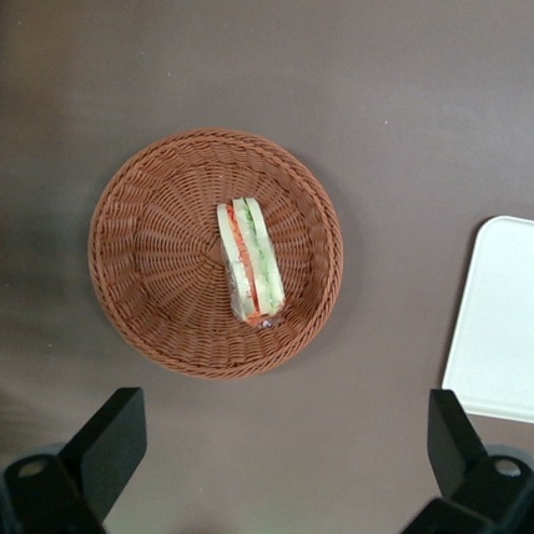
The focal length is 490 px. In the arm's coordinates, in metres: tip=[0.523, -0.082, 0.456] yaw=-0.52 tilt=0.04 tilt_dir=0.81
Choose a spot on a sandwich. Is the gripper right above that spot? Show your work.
Sandwich: at (252, 260)
Where the gripper would land: (311, 239)
Error right in the picture ≈ -0.061 m
Error up in the picture ≈ -0.012 m
Picture right, in the arm's axes = (cos(yaw), sin(yaw)) = (cos(-0.52), sin(-0.52)) = (0.868, -0.497)
Picture up, in the arm's axes = (-sin(yaw), cos(yaw)) = (0.497, 0.868)
Move = error right * picture right + error up * picture up = -0.061 * (0.868, -0.497) + (-0.012) * (0.497, 0.868) = (-0.059, 0.020) m
Goal = tip + move = (0.523, -0.082) + (-0.059, 0.020) = (0.464, -0.062) m
Distance to move = sqrt((-0.059)^2 + 0.020^2) = 0.062 m
Lined up (within 0.02 m)? 0.062 >= 0.02, so no
